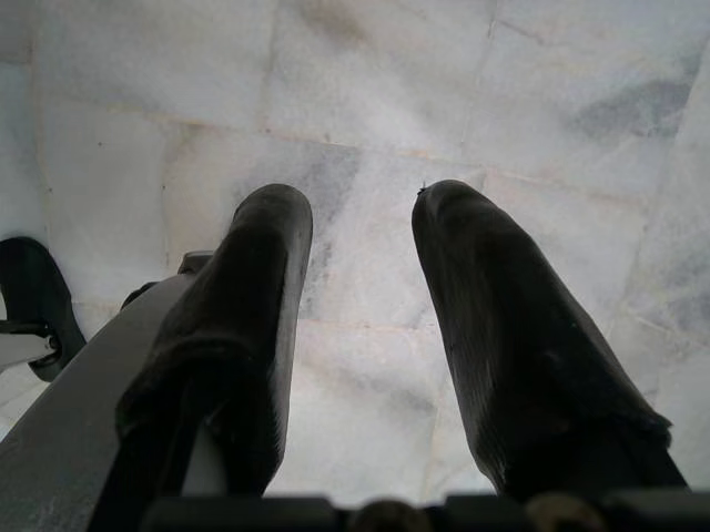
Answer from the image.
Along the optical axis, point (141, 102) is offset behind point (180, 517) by 51.1 cm.
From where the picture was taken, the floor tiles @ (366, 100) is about 59.7 cm away.
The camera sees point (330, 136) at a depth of 59.8 cm.
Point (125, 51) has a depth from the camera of 55.7 cm.
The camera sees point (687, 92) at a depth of 64.8 cm.
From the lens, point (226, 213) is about 59.5 cm away.
